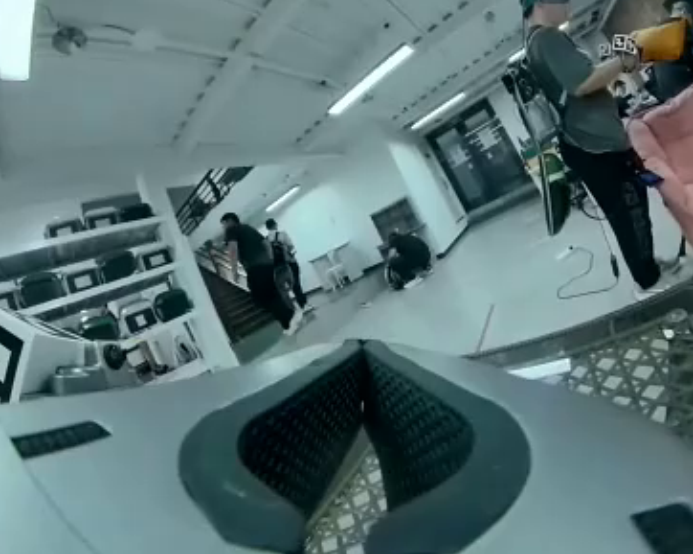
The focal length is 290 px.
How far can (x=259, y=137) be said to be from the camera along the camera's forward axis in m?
3.746

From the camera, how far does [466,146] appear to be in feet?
15.701

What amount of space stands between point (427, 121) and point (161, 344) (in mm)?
6673

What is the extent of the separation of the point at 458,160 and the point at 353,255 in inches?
106.90

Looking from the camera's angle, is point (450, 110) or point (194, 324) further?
point (450, 110)

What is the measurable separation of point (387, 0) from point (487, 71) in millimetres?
3191

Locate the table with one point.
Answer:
(667, 359)

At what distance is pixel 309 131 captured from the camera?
13.849ft

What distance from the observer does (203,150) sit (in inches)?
125.93

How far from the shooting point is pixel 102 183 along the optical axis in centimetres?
235.9

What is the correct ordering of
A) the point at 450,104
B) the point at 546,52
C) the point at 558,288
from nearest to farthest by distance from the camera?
1. the point at 546,52
2. the point at 558,288
3. the point at 450,104

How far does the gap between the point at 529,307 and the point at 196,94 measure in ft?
11.465

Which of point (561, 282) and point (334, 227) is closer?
point (561, 282)

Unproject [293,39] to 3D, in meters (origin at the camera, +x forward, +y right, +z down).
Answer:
(2.094, -0.537, -2.181)

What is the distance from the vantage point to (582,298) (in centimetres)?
159.6

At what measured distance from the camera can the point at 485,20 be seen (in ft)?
8.952

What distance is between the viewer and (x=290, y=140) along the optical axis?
4301 mm

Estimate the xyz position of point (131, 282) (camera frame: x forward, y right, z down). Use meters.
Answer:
(2.046, -1.686, 0.125)
